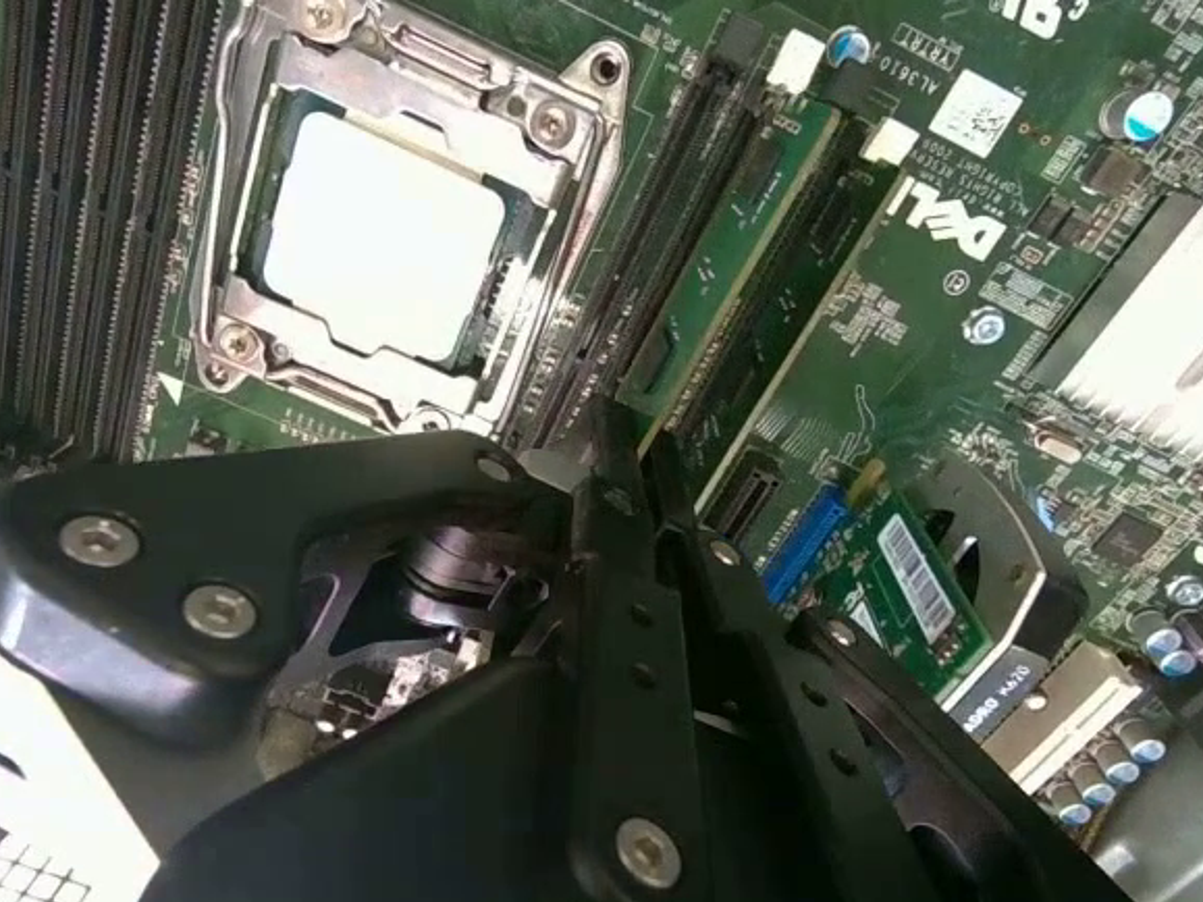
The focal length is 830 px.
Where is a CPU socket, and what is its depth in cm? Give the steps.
Pixel: (420, 188)
Endpoints: (226, 191), (580, 249)
Size in the image = √((580 - 226)² + (249 - 191)²) = 359 px
Real size ≈ 7.4 cm
Distance = focal length × real size / size in the image = 830 × 7.4 / 359 = 17.1 cm
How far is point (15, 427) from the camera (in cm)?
19.8
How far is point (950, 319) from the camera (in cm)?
17.1
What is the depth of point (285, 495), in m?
0.092
